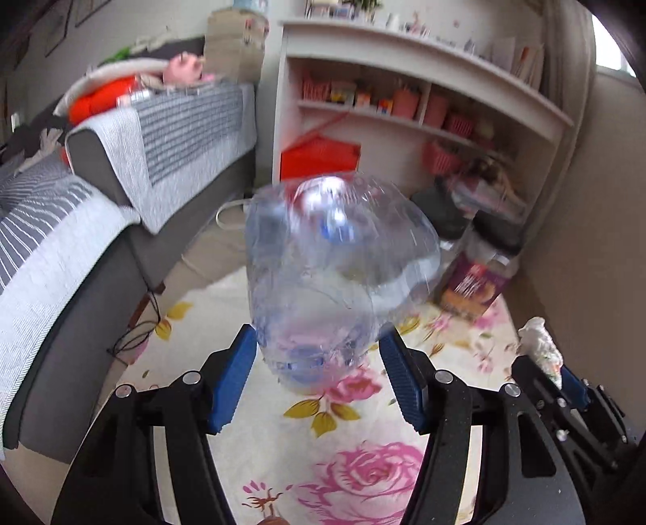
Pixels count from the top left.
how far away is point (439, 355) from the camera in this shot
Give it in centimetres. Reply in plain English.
Seen from the camera, point (439, 355) lies at a depth of 31.8 cm.
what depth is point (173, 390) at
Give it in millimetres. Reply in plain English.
The depth of point (173, 390) is 63 mm.
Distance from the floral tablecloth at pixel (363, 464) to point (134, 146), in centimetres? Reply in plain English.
The 3D distance between point (134, 146) and the floral tablecloth at pixel (363, 464) comes to 68.0 cm.
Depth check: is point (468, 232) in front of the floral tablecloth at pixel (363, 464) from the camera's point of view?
no
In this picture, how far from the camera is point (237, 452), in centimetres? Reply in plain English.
Along the camera's viewing axis, point (237, 452) is 20.3 cm out.
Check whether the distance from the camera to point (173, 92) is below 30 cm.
no
